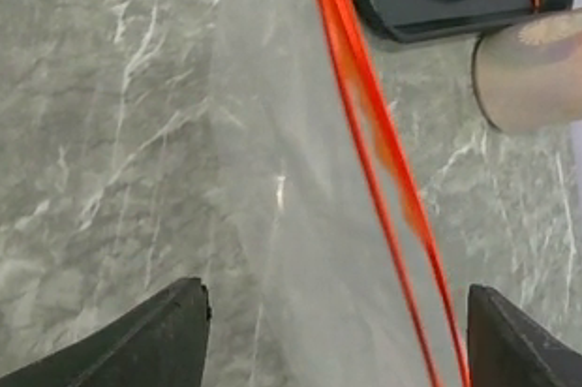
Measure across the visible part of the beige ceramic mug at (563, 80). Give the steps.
Physical span ≈ 8.2 cm
Edges: (550, 15), (571, 120)
Apparent span = sqrt((571 - 550)^2 + (120 - 15)^2) = 107 px
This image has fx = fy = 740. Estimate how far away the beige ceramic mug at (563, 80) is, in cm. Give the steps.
Distance from the camera = focal length * physical span / apparent span = 740 * 8.2 / 107 = 56.7 cm
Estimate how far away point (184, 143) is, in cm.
36.9
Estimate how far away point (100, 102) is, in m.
0.335
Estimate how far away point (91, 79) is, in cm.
33.1
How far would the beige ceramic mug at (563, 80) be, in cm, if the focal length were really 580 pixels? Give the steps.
Distance from the camera = focal length * physical span / apparent span = 580 * 8.2 / 107 = 44.4 cm
